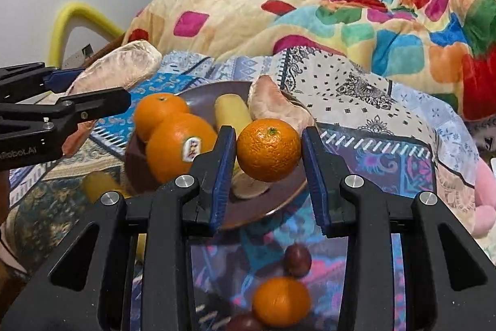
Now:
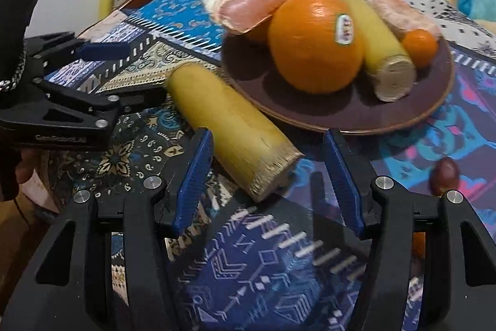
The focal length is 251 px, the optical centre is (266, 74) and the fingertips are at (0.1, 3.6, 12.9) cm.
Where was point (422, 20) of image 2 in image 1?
[294, 114]
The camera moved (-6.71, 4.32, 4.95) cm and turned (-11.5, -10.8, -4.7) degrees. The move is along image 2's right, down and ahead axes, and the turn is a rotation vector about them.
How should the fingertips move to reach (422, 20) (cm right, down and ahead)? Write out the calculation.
In image 1: (294, 114)
Lens distortion: too large to triangulate
Depth by eye ≈ 18.8 cm
Right of the camera ≈ 13.9 cm
Down from the camera ≈ -4.8 cm
From the fingertips = (right, down, depth) - fingertips = (13.9, -4.8, 18.8) - (0.1, 3.6, 12.9) = (13.8, -8.4, 5.9) cm
Between the fingers? no
